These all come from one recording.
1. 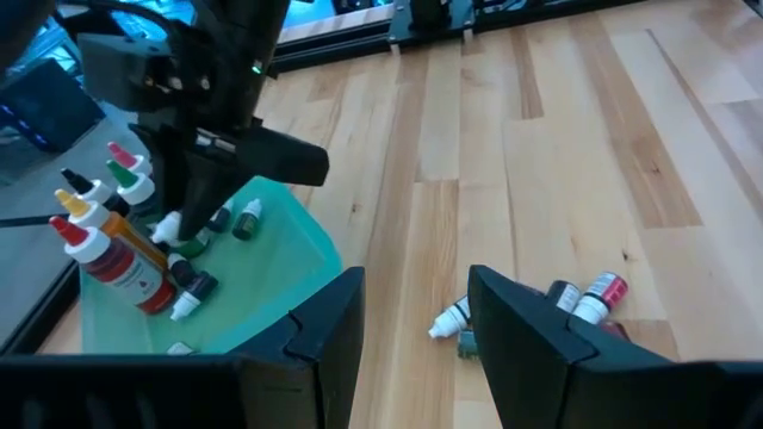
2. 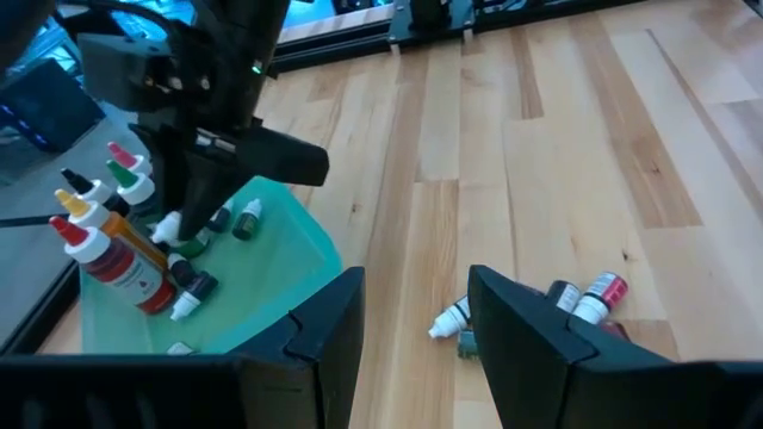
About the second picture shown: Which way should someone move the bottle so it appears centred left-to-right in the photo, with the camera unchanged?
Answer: Right
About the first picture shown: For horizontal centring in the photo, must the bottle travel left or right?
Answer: Right
